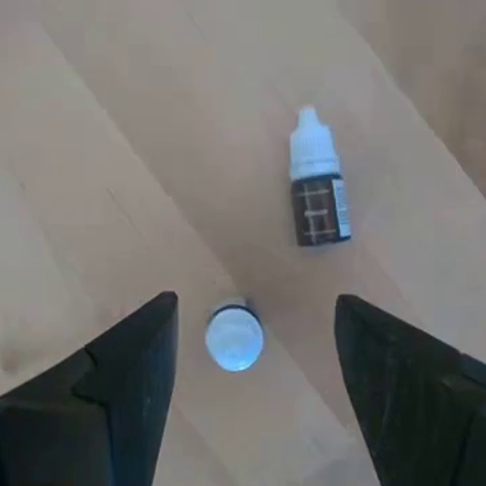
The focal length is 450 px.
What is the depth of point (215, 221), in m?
0.169
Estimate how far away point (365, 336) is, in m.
0.087
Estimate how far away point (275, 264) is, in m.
0.169
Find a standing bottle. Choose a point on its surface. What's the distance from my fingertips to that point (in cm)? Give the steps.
Where the fingertips would meet: at (256, 319), depth ≈ 10.9 cm
Standing bottle: at (234, 339), depth ≈ 13.2 cm
Ahead = object depth - fingertip depth = 13.2 - 10.9 = 2.3 cm
Right of the fingertips ≈ -0.4 cm
Down from the fingertips ≈ 1.0 cm
Total distance = √(ahead² + right² + down²) = √(2.3² + (-0.4)² + 1.0²) = 2.5 cm
